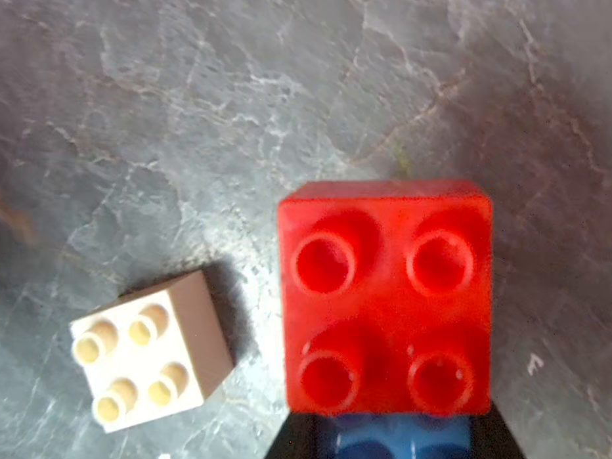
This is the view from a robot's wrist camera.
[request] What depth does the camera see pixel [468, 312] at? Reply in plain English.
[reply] The depth is 6.5 cm.
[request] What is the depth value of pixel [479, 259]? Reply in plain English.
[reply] About 6.4 cm from the camera.
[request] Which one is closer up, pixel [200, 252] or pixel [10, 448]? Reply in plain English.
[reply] Pixel [200, 252] is nearer.
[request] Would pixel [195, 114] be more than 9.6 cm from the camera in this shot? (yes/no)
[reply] yes
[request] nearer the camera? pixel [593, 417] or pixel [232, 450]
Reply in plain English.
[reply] Pixel [593, 417] is closer to the camera.
